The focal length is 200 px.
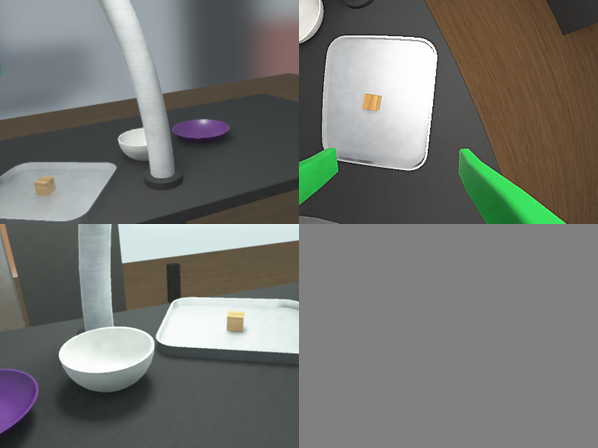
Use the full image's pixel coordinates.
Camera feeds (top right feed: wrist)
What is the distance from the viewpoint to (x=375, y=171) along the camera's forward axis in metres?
0.431

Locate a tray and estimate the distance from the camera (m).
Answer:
(400, 103), 0.419 m

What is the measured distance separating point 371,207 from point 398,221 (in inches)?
3.16

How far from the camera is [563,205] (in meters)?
1.533

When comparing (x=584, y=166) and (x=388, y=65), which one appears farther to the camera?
(x=584, y=166)

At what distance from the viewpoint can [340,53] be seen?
0.392m

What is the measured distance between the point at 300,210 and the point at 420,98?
49.0 centimetres

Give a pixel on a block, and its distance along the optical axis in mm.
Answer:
(371, 102), 382 mm

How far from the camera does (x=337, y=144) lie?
0.412 meters

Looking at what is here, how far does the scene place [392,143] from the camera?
42.6cm

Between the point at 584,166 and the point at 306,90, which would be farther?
the point at 584,166

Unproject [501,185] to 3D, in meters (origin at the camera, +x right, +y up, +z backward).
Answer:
(0.026, -0.035, -0.089)

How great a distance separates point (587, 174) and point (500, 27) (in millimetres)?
1528

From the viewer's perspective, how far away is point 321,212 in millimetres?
427

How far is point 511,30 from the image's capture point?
1319 millimetres

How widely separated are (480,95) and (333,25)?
1077 millimetres

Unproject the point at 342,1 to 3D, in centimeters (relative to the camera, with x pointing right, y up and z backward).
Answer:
(-24.5, 27.0, -38.1)

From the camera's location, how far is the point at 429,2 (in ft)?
4.072
